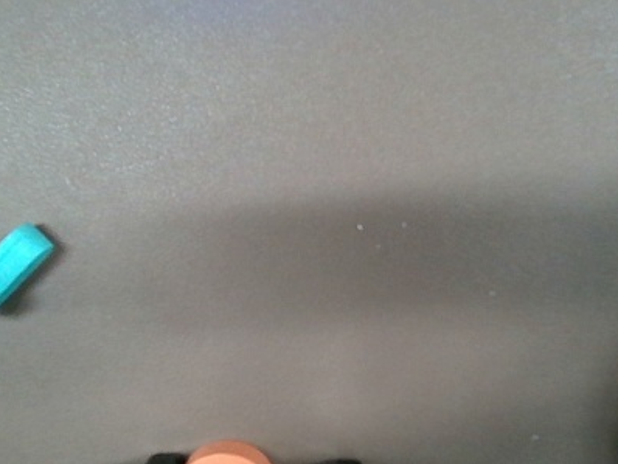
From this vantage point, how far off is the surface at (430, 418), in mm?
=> 149mm
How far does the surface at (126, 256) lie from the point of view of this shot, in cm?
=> 14.6cm
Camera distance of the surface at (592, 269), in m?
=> 0.146m
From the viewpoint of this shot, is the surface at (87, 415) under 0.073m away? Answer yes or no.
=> No
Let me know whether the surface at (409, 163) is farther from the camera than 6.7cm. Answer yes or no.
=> Yes
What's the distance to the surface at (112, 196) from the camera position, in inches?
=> 5.7in
